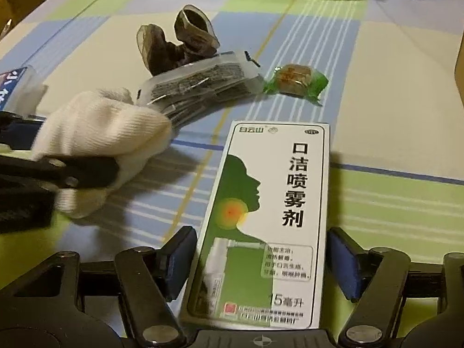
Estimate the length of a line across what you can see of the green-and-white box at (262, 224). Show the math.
Physical size ≈ 4.8 cm
Endpoints: (203, 222), (325, 228)
Apparent size = √((325 - 203)² + (228 - 222)²) = 122 px
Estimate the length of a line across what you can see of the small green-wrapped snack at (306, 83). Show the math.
Physical size ≈ 3.9 cm
Endpoints: (272, 76), (325, 87)
Apparent size = √((325 - 272)² + (87 - 76)²) = 54 px
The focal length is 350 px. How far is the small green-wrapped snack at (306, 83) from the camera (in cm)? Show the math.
Depth = focal length × physical size / apparent size = 350 × 3.9 / 54 = 25.3 cm
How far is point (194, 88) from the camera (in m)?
0.230
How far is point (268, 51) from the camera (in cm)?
28.5
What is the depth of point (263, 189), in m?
0.146
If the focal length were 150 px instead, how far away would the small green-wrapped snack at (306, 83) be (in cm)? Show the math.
Depth = focal length × physical size / apparent size = 150 × 3.9 / 54 = 10.8 cm
